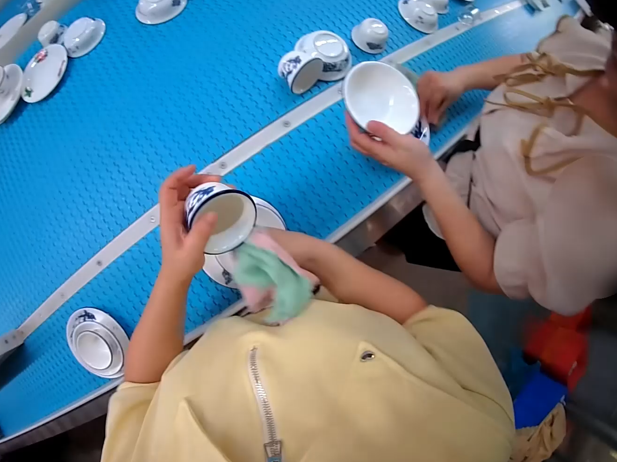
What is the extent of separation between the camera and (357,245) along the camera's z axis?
1.873ft

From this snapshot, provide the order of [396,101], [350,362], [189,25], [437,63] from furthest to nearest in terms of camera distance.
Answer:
[437,63], [189,25], [396,101], [350,362]

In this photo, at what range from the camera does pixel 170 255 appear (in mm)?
276

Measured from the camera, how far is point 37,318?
404 millimetres

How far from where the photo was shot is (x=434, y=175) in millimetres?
350

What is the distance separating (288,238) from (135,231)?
301 mm

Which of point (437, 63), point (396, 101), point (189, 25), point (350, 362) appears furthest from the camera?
point (437, 63)

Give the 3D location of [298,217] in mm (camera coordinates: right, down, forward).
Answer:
(-17, -23, 501)

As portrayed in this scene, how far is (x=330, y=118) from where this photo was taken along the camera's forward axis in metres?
0.506

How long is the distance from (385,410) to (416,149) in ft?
0.958

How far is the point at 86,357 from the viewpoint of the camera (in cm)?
37.7

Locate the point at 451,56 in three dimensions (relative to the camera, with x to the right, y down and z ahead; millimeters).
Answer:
(380, -425, 564)

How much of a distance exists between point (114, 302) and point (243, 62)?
20.60 inches

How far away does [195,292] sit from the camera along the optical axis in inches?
18.53

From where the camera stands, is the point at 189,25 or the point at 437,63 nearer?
the point at 189,25

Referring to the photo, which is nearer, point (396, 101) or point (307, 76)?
point (396, 101)

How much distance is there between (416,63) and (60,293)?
0.914 m

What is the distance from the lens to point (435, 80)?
45.8cm

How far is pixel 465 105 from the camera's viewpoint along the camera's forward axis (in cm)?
57.3

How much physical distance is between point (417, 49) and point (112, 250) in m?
0.772

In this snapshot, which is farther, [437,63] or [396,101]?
[437,63]

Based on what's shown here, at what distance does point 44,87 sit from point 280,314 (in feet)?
2.194

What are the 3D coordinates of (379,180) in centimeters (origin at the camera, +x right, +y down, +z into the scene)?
(13.6, -9.4, 53.1)
